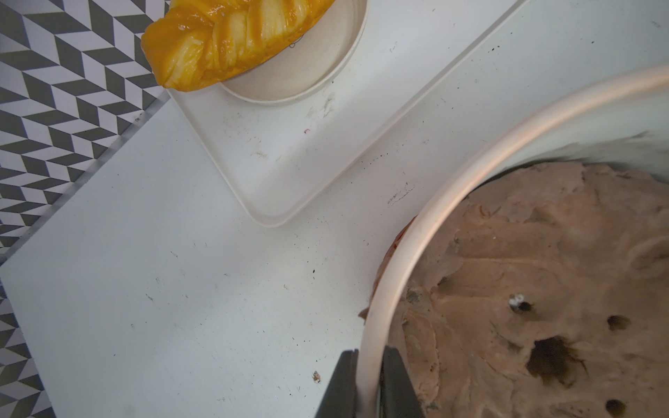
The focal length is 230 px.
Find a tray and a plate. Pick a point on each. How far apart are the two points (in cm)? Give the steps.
Tray: pixel (289, 162), depth: about 23.6 cm
Plate: pixel (325, 72), depth: about 23.2 cm
Gap in the image plane: about 9.1 cm
Depth gap = 23.6 - 23.2 = 0.4 cm
Distance = sqrt(gap in the image plane^2 + depth gap^2) = sqrt(9.1^2 + 0.4^2) = 9.1 cm
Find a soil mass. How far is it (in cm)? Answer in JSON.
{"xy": [543, 253], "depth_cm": 10.8}
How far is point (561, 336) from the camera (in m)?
0.11
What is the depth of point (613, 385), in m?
0.10
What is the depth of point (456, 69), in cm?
21.3
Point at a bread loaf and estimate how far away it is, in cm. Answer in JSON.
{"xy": [224, 40], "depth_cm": 20.2}
